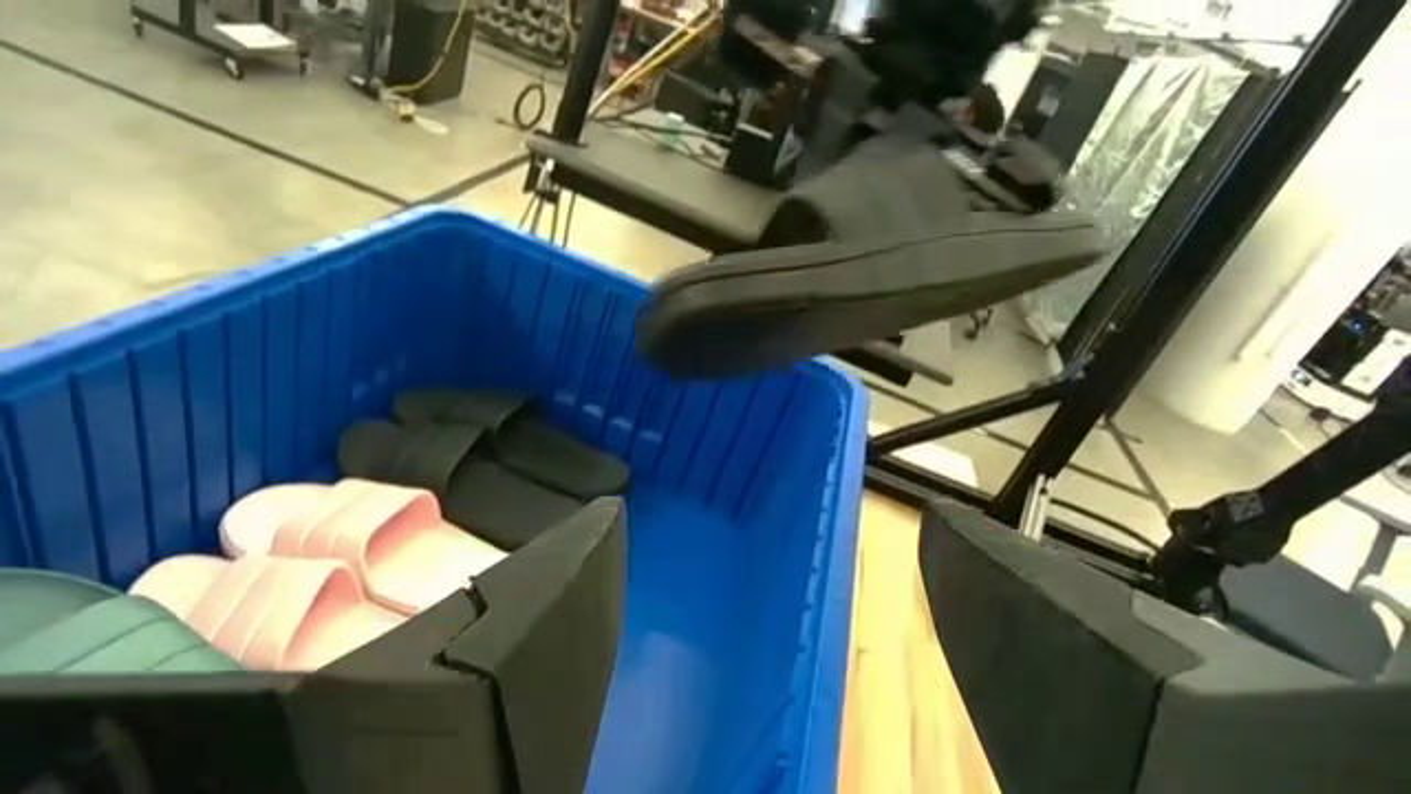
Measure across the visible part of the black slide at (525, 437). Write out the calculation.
True size ≈ 22.0 cm
Edges: (418, 390), (628, 483)
Apparent size = √((628 − 418)² + (483 − 390)²) = 230 px
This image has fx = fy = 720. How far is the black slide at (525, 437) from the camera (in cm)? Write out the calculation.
Distance from the camera = focal length × true size ÷ apparent size = 720 × 22.0 ÷ 230 = 68.9 cm
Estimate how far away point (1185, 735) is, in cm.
5.6
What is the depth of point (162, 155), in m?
2.237
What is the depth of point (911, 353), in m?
1.208
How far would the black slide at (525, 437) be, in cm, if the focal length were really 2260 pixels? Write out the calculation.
Distance from the camera = focal length × true size ÷ apparent size = 2260 × 22.0 ÷ 230 = 216.2 cm
